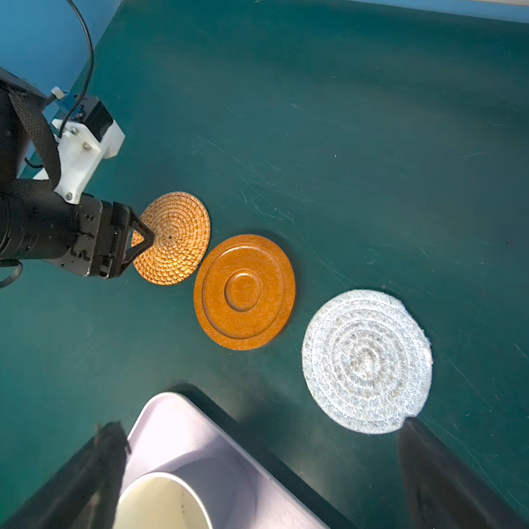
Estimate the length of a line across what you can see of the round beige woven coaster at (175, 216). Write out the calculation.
True span: about 10.7 cm
Opposite edges: (166, 285), (180, 191)
Apparent span = sqrt((180 - 166)^2 + (285 - 191)^2) = 95 px
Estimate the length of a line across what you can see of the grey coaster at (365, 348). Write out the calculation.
True span: about 10.4 cm
Opposite edges: (315, 400), (417, 325)
Apparent span = sqrt((417 - 315)^2 + (400 - 325)^2) = 127 px
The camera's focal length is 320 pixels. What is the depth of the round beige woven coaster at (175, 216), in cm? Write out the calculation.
Depth = focal length * true span / apparent span = 320 * 10.7 / 95 = 36.0 cm
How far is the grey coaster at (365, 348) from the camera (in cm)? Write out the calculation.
Depth = focal length * true span / apparent span = 320 * 10.4 / 127 = 26.2 cm
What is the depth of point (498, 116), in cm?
28.2
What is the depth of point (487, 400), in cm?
23.6
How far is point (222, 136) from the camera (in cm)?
38.4
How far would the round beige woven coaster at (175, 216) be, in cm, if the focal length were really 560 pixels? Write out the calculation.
Depth = focal length * true span / apparent span = 560 * 10.7 / 95 = 63.1 cm
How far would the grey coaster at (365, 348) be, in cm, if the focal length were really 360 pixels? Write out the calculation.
Depth = focal length * true span / apparent span = 360 * 10.4 / 127 = 29.5 cm
